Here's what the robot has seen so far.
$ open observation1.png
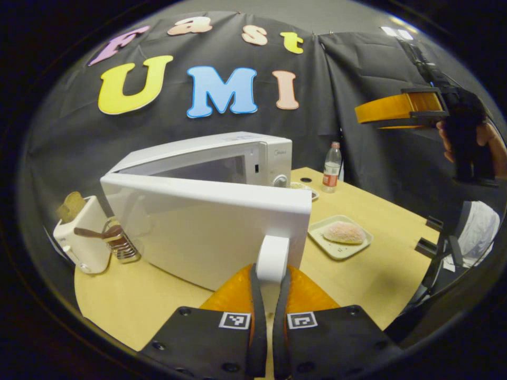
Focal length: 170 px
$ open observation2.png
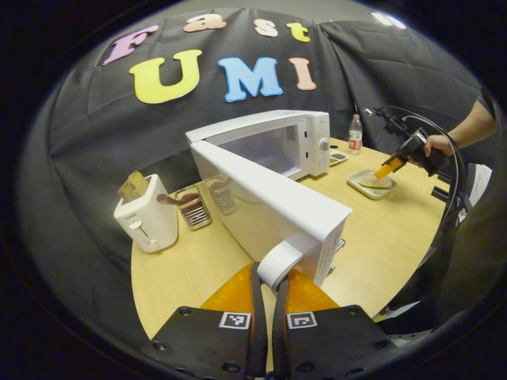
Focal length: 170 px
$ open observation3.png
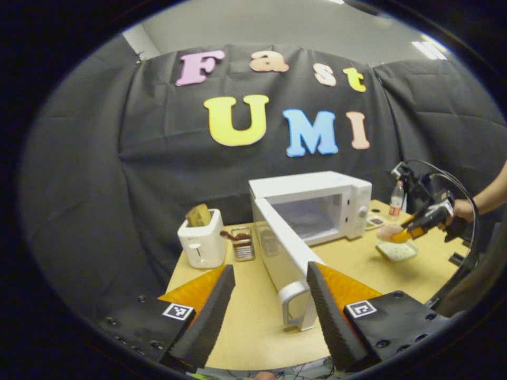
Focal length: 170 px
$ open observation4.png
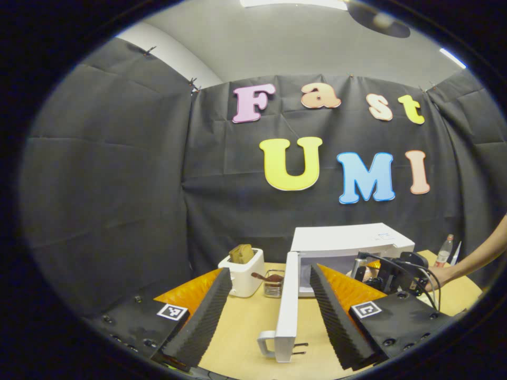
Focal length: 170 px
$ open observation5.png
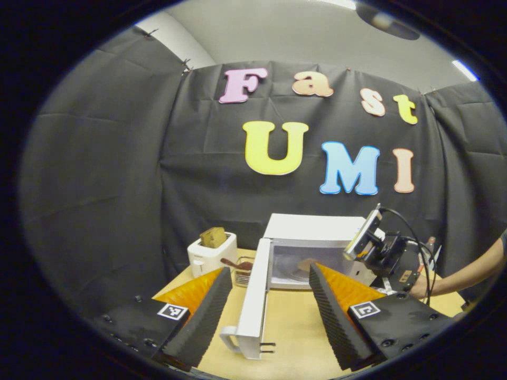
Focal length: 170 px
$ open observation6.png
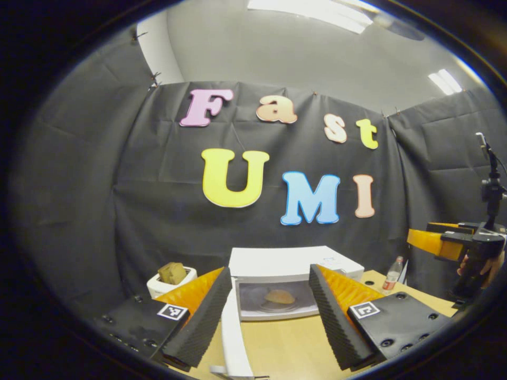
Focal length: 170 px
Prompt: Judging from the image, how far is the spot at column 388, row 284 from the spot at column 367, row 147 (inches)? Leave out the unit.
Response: 40.3

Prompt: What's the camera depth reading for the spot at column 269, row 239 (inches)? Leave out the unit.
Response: 32.9

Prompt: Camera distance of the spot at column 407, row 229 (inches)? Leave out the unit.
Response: 32.1

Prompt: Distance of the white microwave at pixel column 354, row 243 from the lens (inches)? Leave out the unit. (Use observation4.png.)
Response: 17.9

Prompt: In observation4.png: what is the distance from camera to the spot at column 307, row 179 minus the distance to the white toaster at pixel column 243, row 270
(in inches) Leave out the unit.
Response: 12.2

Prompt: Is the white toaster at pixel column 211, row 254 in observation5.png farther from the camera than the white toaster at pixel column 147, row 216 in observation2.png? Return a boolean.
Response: true

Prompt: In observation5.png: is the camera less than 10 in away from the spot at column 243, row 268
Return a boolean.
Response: false

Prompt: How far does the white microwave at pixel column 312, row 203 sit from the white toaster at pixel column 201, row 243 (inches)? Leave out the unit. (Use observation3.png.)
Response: 20.5

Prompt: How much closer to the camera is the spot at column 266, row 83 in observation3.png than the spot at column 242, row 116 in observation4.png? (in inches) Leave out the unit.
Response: 6.8

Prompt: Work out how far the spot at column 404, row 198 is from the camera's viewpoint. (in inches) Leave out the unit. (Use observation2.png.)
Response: 16.2

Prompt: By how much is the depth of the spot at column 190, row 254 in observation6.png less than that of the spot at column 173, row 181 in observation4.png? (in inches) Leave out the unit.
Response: 6.0

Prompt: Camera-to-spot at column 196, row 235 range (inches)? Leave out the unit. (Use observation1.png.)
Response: 6.6

